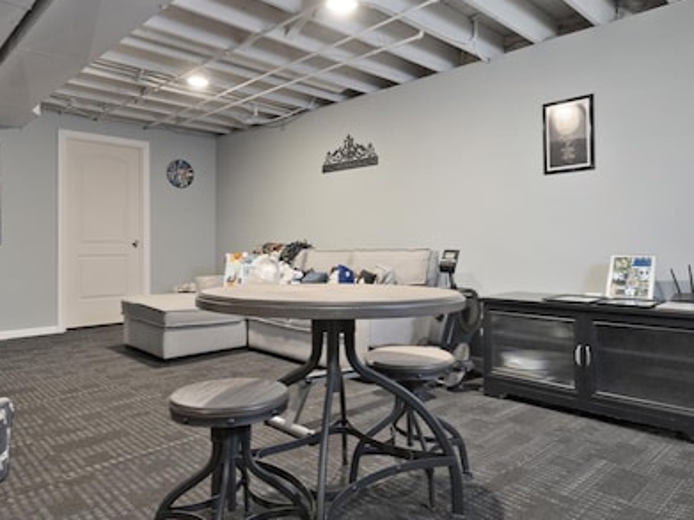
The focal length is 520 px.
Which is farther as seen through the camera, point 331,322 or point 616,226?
point 616,226

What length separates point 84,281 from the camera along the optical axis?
628 cm

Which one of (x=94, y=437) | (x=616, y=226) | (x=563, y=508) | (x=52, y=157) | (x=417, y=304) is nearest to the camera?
(x=417, y=304)

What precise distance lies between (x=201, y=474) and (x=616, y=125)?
10.8 ft

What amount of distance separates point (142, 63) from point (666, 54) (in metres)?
3.88

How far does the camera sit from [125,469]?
93.5 inches

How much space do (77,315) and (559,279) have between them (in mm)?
5359

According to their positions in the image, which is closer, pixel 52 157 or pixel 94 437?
pixel 94 437

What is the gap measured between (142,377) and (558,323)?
301 centimetres

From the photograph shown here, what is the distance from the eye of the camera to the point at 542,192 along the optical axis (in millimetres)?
3862

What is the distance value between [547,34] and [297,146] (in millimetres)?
3108

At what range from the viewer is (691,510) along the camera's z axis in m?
1.99

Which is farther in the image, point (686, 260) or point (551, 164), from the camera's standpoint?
point (551, 164)

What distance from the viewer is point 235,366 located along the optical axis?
4305 mm

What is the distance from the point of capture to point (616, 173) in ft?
11.4

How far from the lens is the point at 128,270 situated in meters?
6.66

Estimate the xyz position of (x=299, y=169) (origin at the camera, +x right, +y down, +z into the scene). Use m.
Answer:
(-0.56, -1.07, 6.05)

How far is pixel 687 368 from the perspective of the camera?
2.69 meters

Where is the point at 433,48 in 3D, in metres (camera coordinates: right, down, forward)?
(0.73, -1.78, 4.31)

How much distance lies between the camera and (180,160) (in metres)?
7.00

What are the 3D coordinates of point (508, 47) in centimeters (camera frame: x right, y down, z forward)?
(130, -172, 413)

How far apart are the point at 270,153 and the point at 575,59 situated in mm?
3829

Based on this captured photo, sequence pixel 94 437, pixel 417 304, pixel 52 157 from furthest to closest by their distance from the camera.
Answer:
pixel 52 157 > pixel 94 437 > pixel 417 304
